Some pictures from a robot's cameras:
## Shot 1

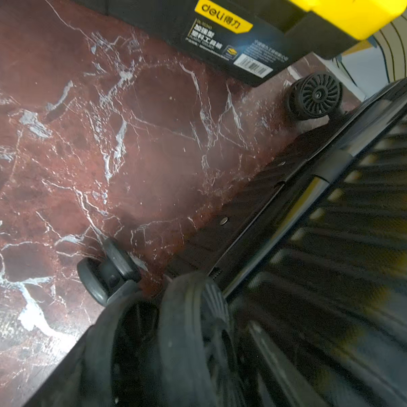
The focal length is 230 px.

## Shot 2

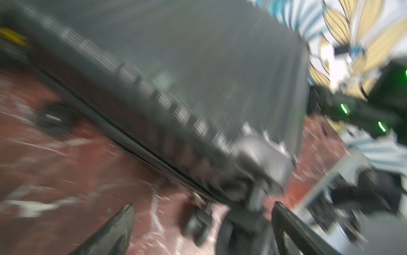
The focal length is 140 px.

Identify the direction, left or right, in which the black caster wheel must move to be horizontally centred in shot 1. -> left
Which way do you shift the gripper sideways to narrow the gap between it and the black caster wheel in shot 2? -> left
